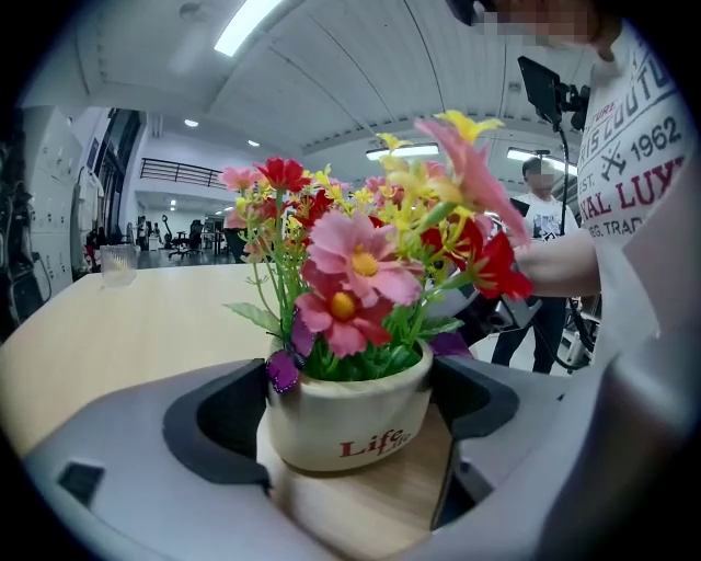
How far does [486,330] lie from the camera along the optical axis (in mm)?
173

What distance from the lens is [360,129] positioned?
2.197 metres

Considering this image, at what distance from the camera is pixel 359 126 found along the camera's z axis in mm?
2133

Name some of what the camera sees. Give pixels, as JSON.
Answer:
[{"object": "flower pot", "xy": [345, 421]}]

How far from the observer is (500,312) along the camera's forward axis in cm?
14.7

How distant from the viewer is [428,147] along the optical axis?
6.245 feet
